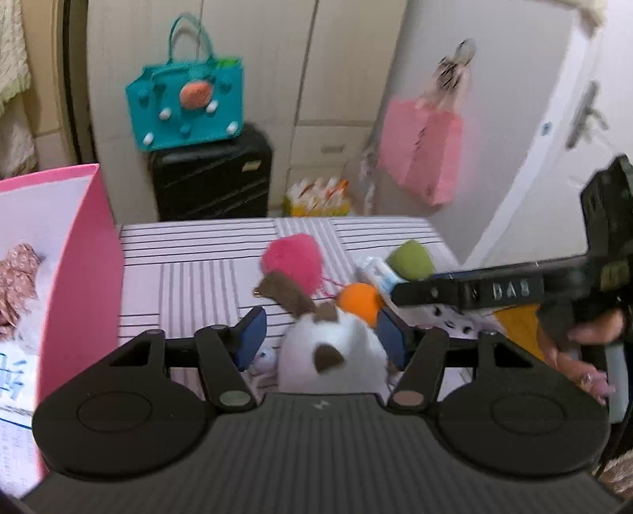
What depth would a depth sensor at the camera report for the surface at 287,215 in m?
1.162 m

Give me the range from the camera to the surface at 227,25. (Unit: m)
0.638 m

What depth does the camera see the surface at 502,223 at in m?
0.698 m

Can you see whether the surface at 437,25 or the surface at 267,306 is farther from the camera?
the surface at 437,25

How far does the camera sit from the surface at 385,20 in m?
0.791 m

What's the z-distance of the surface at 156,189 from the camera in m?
0.688 m

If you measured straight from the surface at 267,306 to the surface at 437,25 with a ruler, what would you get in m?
0.994 m

